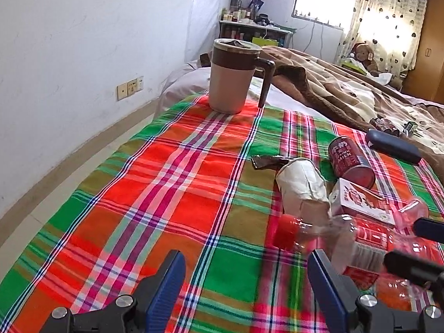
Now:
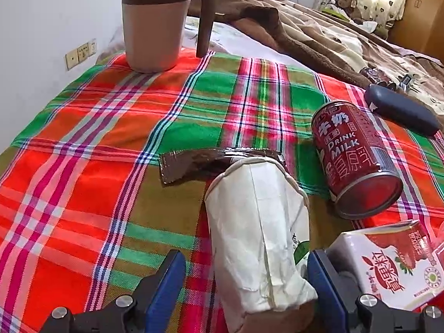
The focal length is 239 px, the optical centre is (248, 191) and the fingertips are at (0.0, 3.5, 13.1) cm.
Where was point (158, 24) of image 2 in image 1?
[235, 82]
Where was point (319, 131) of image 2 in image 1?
[332, 152]
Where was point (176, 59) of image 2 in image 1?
[242, 107]
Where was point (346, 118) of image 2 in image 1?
[346, 145]
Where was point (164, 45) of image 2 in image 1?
[237, 97]
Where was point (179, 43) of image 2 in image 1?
[245, 97]
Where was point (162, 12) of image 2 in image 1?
[238, 75]
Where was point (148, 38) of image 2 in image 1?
[229, 91]
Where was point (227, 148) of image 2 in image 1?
[284, 156]
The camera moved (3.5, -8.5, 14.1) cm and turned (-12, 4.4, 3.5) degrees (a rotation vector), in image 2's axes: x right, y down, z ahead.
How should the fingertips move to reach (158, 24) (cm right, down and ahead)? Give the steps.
In image 1: (235, 82)
Lens distortion: too large to triangulate
Depth ~ 19.9 cm
Right of the camera ~ -9.8 cm
Down from the camera ~ -18.3 cm
Offset = (right, down, depth) - fingertips = (-9.8, -18.3, 19.9) - (0.0, 3.5, 13.1) = (-9.8, -21.8, 6.8) cm
Is that point where the fingertips would close? no
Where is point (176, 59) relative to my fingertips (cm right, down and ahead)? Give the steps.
In image 1: (242, 107)
Lens distortion: too large to triangulate
Depth ~ 25.7 cm
Right of the camera ~ -9.1 cm
Down from the camera ~ -16.6 cm
Offset = (right, down, depth) - fingertips = (-9.1, -16.6, 25.7) - (0.0, 3.5, 13.1) = (-9.1, -20.1, 12.6) cm
Is that point where the fingertips would close? no
